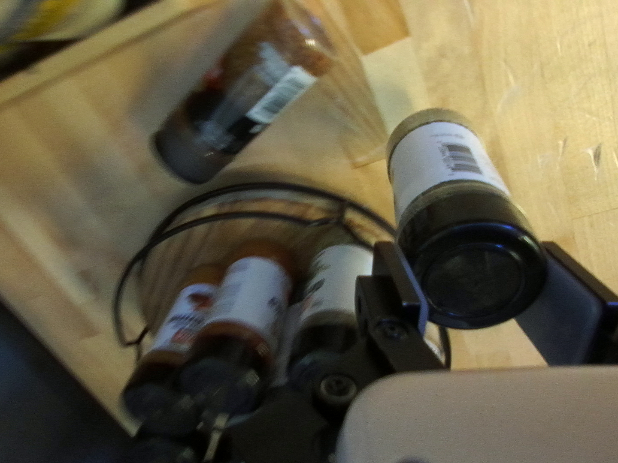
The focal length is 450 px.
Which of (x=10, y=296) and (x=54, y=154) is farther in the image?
(x=10, y=296)

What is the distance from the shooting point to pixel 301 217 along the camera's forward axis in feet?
0.857

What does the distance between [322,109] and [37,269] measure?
0.286 m

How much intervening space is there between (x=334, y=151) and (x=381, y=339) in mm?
187

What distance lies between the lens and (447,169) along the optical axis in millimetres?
176

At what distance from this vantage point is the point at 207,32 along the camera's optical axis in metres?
0.253

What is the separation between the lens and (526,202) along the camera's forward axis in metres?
0.285

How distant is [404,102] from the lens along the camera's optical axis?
10.27 inches

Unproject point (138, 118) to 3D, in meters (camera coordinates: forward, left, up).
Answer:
(0.288, 0.111, 0.073)

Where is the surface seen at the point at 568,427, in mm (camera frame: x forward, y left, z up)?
(72, -40, -31)

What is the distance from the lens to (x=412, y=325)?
0.119m

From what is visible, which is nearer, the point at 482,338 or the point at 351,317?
the point at 351,317

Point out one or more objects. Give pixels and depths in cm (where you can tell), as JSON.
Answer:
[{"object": "wire rack", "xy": [217, 214]}, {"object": "spice jar", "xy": [447, 163], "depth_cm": 18.2}]

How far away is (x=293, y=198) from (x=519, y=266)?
0.524 ft

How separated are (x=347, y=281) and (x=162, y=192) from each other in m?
0.157

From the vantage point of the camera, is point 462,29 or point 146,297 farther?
point 146,297

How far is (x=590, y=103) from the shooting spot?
0.818ft

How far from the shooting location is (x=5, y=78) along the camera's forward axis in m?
0.195
